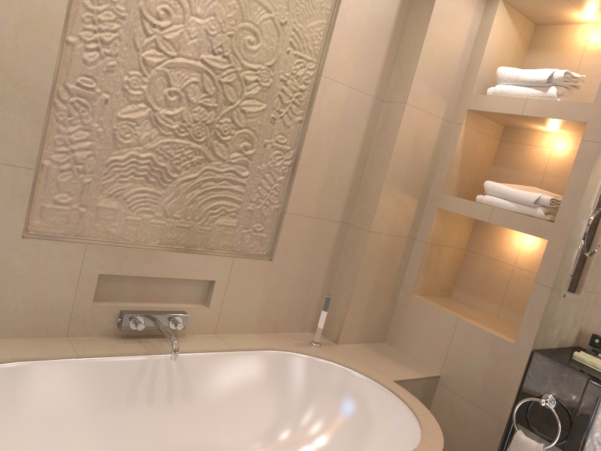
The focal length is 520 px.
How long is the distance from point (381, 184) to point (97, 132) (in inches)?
52.3

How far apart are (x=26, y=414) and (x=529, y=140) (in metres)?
2.61

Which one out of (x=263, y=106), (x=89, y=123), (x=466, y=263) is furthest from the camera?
(x=466, y=263)

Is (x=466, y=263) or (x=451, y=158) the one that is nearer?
(x=451, y=158)

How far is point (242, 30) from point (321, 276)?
1.24 m

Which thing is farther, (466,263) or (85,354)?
(466,263)

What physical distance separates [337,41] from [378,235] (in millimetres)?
948

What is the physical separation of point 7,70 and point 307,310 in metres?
1.69

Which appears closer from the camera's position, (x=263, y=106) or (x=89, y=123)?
(x=89, y=123)

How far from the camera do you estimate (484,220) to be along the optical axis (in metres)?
2.52

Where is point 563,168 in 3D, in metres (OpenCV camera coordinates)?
(1.33, -0.29, 2.63)

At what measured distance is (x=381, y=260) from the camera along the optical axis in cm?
268

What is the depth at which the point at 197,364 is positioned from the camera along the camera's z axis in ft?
6.96

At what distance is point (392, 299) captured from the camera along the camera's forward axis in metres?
2.83

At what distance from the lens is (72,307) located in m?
1.92

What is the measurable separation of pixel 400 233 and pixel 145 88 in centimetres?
147

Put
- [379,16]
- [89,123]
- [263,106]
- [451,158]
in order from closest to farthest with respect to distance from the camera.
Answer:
[89,123] → [263,106] → [379,16] → [451,158]

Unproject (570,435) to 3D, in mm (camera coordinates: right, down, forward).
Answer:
(1073, 835, 2071)

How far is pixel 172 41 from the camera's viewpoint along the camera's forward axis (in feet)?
6.27

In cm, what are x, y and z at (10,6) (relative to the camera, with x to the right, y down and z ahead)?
(-87, -66, 156)

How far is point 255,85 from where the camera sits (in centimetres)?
217

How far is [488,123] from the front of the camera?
281 centimetres

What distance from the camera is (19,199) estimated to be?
1718 millimetres
